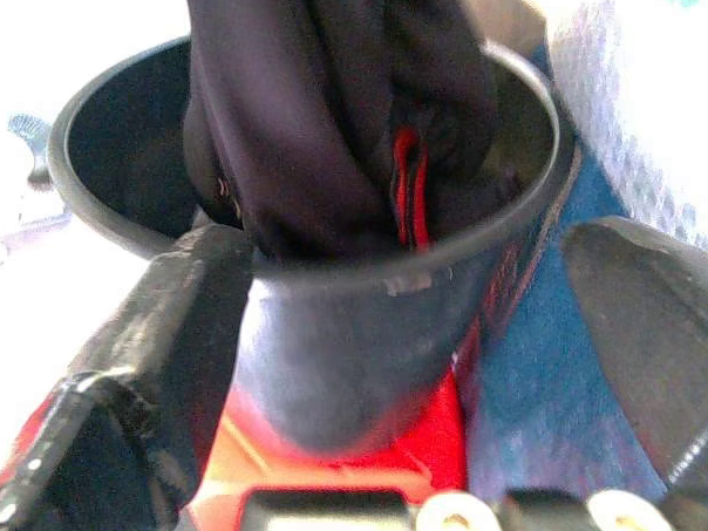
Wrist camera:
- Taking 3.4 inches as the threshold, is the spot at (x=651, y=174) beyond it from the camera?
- yep
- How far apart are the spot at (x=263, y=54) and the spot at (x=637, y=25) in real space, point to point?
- That's roughly 5.3 inches.
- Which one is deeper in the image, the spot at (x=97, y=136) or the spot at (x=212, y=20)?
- That would be the spot at (x=97, y=136).
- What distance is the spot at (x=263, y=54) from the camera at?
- Estimated at 6.3 inches.
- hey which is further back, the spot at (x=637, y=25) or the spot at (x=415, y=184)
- The spot at (x=415, y=184) is more distant.
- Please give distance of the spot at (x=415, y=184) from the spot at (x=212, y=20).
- The distance is about 4.9 inches.
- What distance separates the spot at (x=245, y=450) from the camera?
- The spot at (x=245, y=450) sits about 15.8 inches away.
